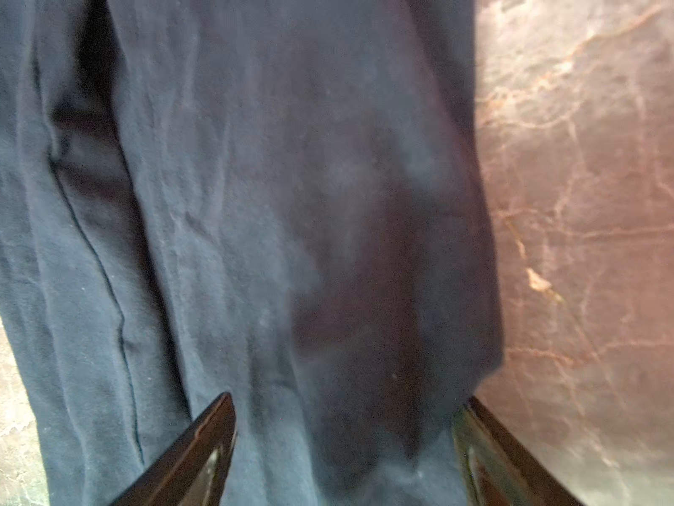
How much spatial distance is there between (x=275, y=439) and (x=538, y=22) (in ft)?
0.505

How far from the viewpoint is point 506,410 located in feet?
0.306

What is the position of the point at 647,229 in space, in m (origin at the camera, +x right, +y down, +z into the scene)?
(0.083, -0.006, 0.075)

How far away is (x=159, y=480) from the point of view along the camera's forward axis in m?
0.062

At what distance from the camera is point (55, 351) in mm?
134

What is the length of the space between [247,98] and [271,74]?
1.1cm

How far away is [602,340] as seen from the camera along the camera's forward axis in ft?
0.268

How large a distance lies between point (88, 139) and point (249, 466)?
0.137 m

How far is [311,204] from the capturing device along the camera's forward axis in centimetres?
9.2

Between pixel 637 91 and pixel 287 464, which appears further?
pixel 287 464

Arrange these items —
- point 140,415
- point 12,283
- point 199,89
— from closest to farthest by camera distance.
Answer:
point 199,89
point 140,415
point 12,283

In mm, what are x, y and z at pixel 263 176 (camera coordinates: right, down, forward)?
(-24, -24, 94)

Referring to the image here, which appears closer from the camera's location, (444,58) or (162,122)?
(444,58)

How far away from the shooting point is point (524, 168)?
0.082m

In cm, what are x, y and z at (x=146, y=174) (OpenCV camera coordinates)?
(-7.8, -3.0, 11.6)

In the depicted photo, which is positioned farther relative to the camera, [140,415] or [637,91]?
[140,415]

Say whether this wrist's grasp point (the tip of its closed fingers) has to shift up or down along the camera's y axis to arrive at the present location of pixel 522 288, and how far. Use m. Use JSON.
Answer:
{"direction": "up", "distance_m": 0.039}

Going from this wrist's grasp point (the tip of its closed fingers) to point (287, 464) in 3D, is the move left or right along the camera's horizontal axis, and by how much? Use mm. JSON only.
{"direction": "left", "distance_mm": 21}

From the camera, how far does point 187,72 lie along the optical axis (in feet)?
0.329

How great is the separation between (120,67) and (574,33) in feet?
0.507

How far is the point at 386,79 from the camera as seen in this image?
83 mm

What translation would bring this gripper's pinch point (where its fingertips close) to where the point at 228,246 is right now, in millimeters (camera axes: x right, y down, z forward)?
(-40, -52, 6)

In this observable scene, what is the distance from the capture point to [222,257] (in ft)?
0.341

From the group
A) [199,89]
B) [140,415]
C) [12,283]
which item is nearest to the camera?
[199,89]

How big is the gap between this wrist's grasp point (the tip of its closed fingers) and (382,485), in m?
0.031

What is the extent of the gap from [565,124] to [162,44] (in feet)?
0.443
